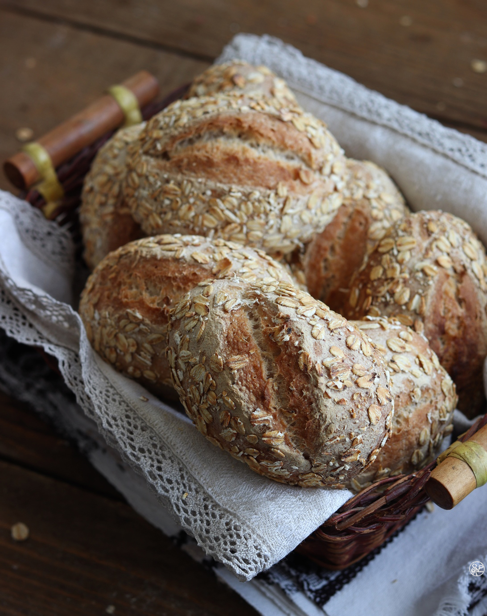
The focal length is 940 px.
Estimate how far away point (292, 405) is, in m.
0.39
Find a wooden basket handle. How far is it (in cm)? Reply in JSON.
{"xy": [81, 130], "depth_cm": 53.0}
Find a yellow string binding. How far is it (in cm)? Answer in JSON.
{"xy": [45, 177], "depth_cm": 52.1}
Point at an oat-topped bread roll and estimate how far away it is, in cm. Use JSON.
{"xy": [280, 381], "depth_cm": 39.3}
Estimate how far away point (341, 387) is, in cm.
38.7
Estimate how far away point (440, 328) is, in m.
0.46
